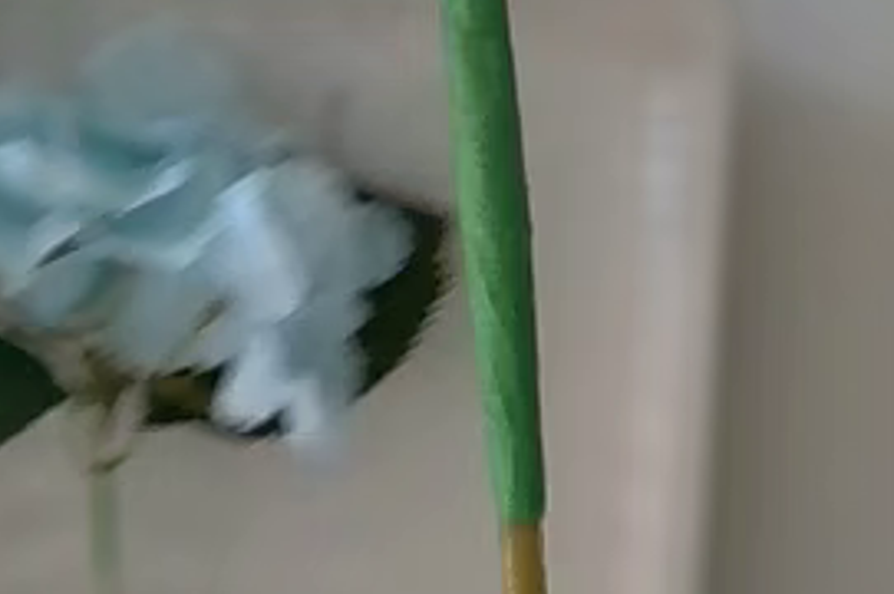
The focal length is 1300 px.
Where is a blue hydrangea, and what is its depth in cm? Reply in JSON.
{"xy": [143, 216], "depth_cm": 31.6}
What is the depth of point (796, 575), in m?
0.43
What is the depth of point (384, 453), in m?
0.41
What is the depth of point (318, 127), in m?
0.41
